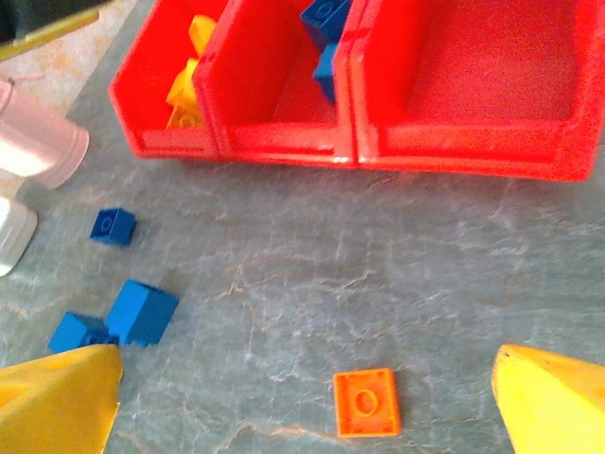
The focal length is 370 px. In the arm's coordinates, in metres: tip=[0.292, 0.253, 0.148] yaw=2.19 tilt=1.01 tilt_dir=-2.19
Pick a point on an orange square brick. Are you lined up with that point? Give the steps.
Orange square brick: pixel (364, 392)
Spot straight below the gripper: (420, 388)
Gap right in the image ≈ -0.028 m
Gap up in the image ≈ -0.002 m
Image right, in the arm's axes = (cos(yaw), sin(yaw)) = (cos(2.19), sin(2.19)) = (-0.580, 0.814)
Image up, in the arm's axes = (-sin(yaw), cos(yaw)) = (-0.814, -0.580)
Move = gap right · image right + gap up · image up = -0.028 · (-0.580, 0.814) + (-0.002) · (-0.814, -0.580) = (0.018, -0.022) m
Goal = tip + move = (0.292, 0.253) + (0.018, -0.022) = (0.310, 0.231) m
Length of the move = √(0.018² + (-0.022)²) = 0.028 m
Lined up (within 0.02 m)? 0.028 ≥ 0.02, so no
